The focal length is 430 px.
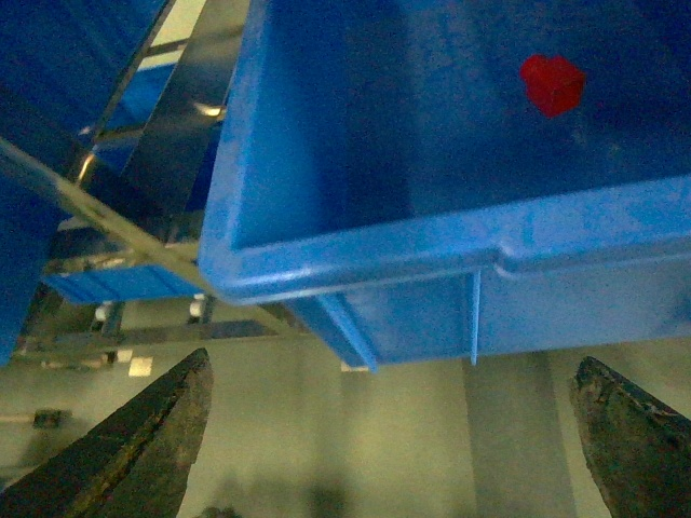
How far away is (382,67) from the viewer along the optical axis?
1.602 ft

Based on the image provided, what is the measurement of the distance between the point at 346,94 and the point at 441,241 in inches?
14.63

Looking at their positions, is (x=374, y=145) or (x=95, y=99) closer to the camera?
(x=374, y=145)

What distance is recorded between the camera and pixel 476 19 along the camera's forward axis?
49.5 centimetres

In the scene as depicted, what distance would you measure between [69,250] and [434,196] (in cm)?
38.5

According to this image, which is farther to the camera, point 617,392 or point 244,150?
point 244,150

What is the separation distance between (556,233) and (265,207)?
0.444ft

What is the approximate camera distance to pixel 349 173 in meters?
0.419

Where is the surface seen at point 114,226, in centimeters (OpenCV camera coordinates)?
(-21.3, -3.8, 39.0)

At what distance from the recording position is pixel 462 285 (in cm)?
18.6

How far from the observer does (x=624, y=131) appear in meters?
0.369

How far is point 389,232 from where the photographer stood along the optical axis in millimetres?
161

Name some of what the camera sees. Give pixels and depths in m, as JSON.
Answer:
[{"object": "red block", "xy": [553, 85], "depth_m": 0.375}]

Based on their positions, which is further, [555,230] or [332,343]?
[332,343]

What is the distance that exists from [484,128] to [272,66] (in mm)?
229

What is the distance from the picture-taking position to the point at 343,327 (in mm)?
213

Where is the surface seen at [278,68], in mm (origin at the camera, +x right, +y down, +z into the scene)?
(-46, -124, 269)

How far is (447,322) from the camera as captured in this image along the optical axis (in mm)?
232
